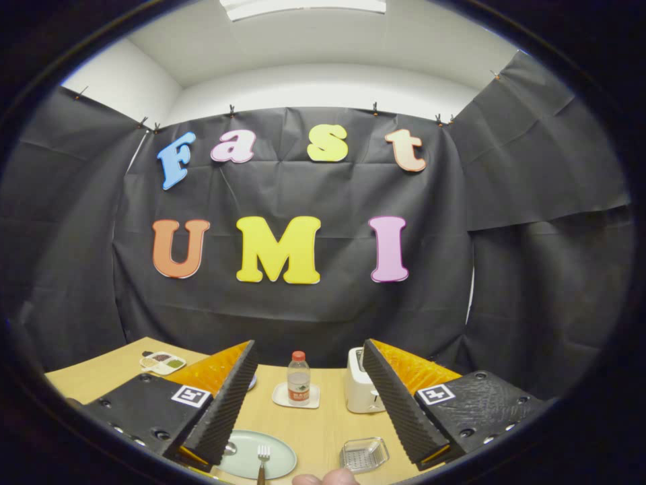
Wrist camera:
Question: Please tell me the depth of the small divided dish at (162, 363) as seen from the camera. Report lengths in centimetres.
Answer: Roughly 47.6 centimetres.

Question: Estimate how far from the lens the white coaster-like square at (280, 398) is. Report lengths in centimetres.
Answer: Roughly 45.1 centimetres from the viewpoint.

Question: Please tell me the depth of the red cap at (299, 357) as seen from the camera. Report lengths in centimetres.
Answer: I'd say 42.2 centimetres.

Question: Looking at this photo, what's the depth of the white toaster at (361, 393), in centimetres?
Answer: That's 37.1 centimetres.

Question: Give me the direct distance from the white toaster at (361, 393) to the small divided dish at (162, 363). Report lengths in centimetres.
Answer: 66.6 centimetres

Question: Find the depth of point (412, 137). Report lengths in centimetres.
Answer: Its depth is about 92.0 centimetres.

